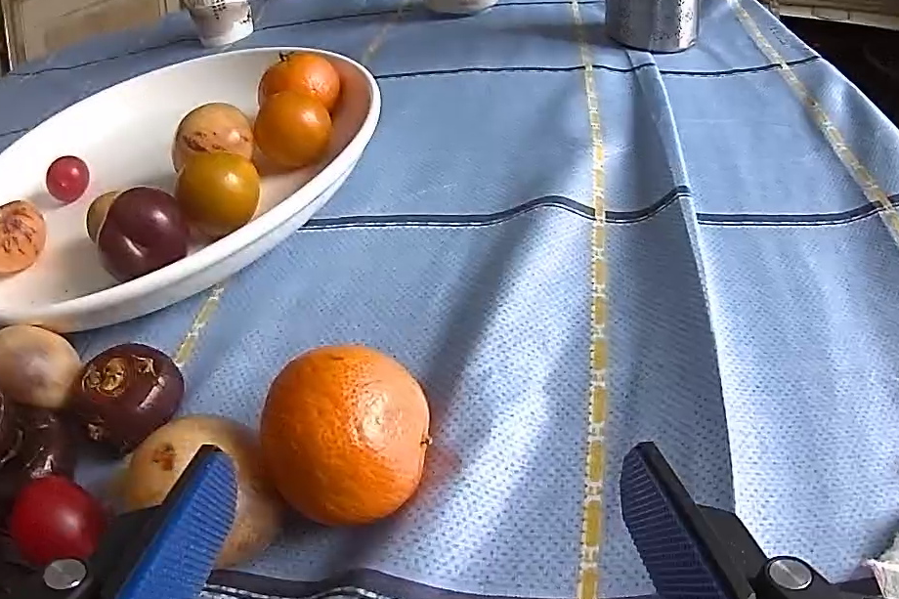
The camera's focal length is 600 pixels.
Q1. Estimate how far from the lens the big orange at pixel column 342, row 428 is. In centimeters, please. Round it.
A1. approximately 14 centimeters

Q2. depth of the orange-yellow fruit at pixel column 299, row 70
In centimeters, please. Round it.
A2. approximately 30 centimeters

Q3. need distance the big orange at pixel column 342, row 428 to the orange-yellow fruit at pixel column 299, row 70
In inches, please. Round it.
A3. approximately 9 inches

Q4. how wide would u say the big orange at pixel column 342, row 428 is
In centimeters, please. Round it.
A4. approximately 4 centimeters

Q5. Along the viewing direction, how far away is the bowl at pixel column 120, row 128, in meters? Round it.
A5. approximately 0.36 meters

